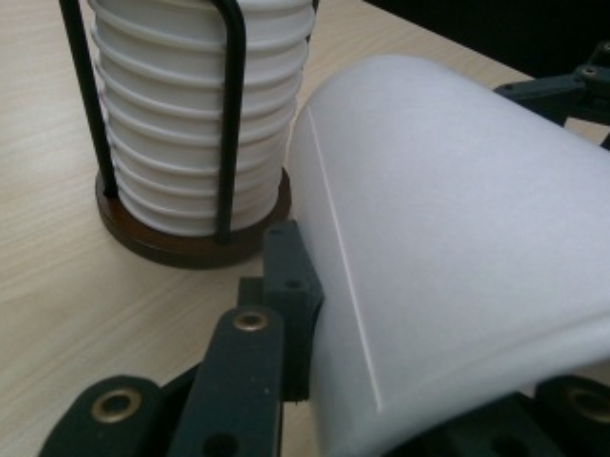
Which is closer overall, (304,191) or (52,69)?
(304,191)

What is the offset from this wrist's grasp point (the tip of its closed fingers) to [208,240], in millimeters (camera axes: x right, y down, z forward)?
(-45, -2, 84)

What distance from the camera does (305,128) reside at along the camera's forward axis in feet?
0.453

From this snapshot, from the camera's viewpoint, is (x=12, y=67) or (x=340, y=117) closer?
(x=340, y=117)

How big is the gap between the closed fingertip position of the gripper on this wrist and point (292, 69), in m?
0.082

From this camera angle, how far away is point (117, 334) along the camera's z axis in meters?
0.167

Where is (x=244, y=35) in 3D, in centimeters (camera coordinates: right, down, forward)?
(-1.9, -6.0, 12.8)

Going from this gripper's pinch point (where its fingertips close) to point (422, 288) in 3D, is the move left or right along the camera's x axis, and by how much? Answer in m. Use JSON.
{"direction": "right", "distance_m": 0.019}

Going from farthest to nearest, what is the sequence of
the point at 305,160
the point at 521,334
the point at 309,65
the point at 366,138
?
1. the point at 309,65
2. the point at 305,160
3. the point at 366,138
4. the point at 521,334

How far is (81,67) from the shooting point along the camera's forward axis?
0.154 m

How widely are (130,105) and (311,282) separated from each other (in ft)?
0.374

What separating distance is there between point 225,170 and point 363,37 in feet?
1.181

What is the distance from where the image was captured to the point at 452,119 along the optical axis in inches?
3.50

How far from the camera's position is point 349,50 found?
0.425 metres

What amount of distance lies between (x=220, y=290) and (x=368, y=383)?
14.1cm

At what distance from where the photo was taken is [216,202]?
7.29 inches

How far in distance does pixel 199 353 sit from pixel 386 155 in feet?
0.404

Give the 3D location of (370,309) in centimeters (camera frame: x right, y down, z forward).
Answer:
(1.1, 1.3, 6.9)

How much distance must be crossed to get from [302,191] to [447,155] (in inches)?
1.71

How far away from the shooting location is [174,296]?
0.611ft

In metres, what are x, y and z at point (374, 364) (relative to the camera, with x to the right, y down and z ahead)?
(0.010, 0.020, 0.063)

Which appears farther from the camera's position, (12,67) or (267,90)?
(12,67)

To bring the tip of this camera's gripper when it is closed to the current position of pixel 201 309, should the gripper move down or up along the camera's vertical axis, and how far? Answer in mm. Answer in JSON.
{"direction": "down", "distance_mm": 29}

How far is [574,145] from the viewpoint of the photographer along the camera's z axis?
0.253 feet

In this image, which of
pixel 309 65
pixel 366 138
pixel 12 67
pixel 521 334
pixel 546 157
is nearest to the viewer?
pixel 521 334

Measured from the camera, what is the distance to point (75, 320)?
0.167 m
